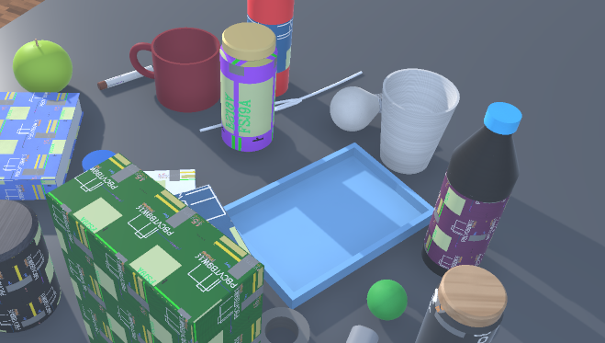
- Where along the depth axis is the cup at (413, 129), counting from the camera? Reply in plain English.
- 720 mm, roughly.
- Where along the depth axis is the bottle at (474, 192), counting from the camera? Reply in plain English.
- 580 mm, roughly.
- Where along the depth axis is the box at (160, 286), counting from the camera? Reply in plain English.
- 390 mm, roughly.
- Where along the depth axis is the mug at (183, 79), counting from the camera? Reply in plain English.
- 801 mm, roughly.
